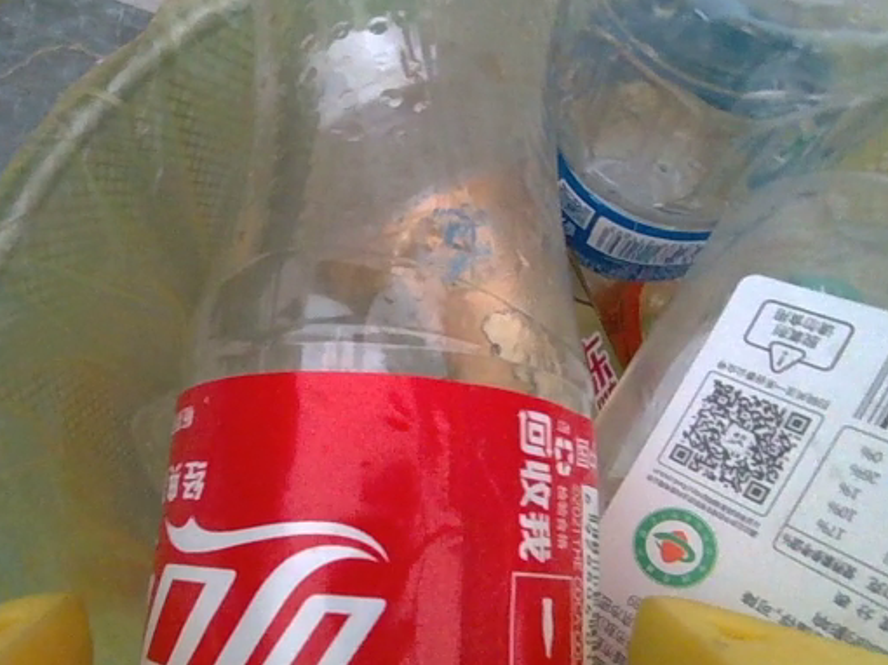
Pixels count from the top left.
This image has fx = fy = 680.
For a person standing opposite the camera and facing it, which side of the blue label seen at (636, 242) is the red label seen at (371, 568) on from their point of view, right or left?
right

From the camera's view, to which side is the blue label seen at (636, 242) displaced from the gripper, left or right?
right

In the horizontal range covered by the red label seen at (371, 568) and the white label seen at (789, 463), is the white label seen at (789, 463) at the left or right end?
right

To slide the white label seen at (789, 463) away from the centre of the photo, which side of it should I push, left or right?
left

